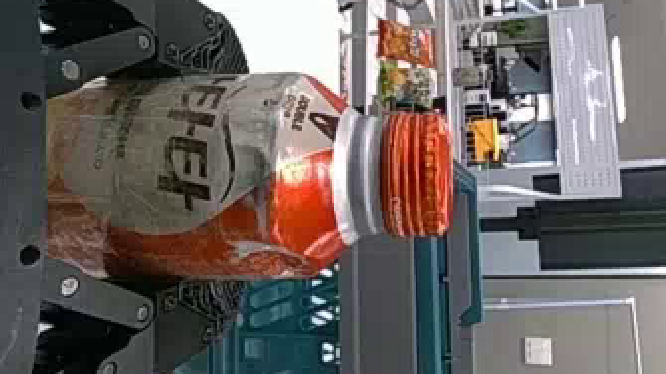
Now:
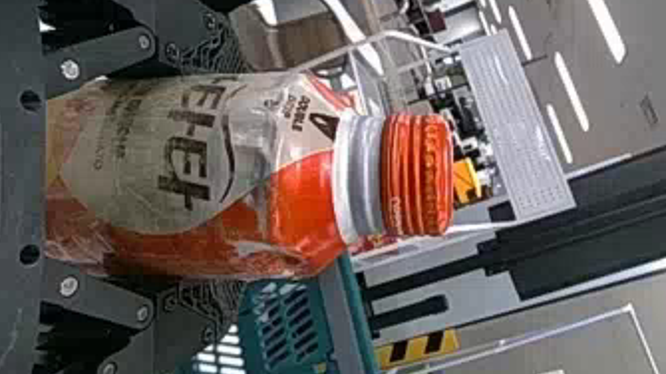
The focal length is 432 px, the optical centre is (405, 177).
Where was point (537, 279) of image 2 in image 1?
[563, 254]
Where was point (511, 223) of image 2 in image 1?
[554, 197]
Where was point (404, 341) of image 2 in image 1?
hidden
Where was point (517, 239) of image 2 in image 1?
[556, 213]
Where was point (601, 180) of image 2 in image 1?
[651, 178]
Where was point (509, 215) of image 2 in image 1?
[554, 188]
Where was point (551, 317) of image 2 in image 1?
[554, 291]
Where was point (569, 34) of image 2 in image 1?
[636, 21]
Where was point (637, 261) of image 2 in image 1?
[662, 262]
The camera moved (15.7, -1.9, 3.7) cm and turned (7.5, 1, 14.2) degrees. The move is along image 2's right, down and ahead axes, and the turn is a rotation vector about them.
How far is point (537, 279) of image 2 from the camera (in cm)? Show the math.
In image 1: (563, 254)
Lens distortion: small
Corrected for the turn = (563, 254) rotated by (-7.5, -1, -14.2) degrees = (580, 271)
Shift in x = 580 - 537 = 43 px
Pixels from centre = 580 - 405 = 175 px
Depth = (focal length * move right - pixels from centre * move ahead) / shift = (432 * 15.7 - 175 * 3.7) / 43 = (6782.4 - 647.5) / 43 = 6134.9 / 43 = 142.7 cm
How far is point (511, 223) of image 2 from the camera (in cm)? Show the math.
In image 1: (554, 197)
Lens distortion: small
Corrected for the turn = (554, 197) rotated by (-7.5, -1, -14.2) degrees = (554, 217)
Shift in x = 554 - 511 = 43 px
Pixels from centre = 554 - 405 = 149 px
Depth = (focal length * move right - pixels from centre * move ahead) / shift = (432 * 15.7 - 149 * 3.7) / 43 = (6782.4 - 551.3) / 43 = 6231.1 / 43 = 144.9 cm
